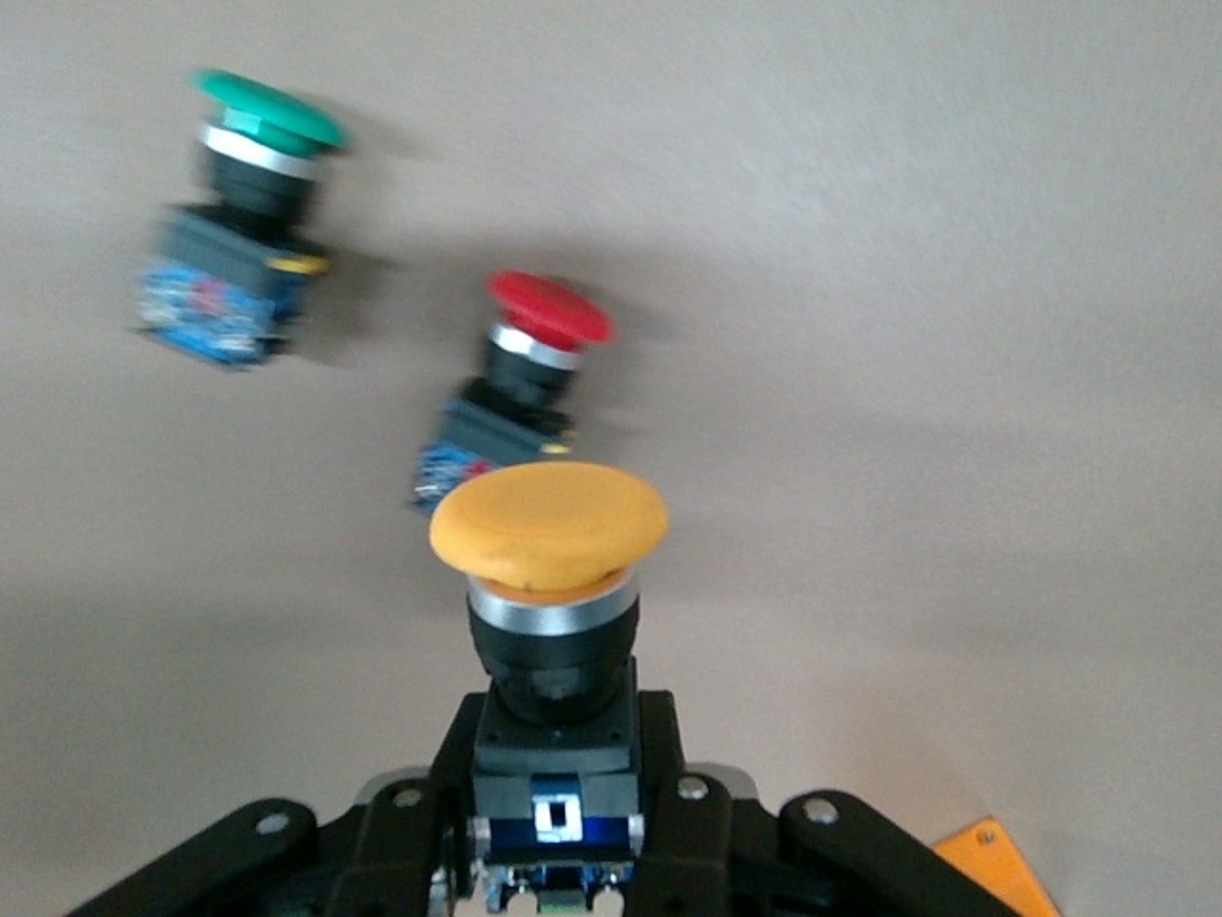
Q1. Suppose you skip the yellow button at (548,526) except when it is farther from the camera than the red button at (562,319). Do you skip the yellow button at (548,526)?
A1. yes

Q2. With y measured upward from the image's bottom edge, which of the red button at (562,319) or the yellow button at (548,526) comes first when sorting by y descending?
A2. the red button

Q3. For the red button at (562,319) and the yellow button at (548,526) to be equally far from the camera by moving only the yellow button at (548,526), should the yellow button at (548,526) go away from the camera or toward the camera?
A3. away from the camera

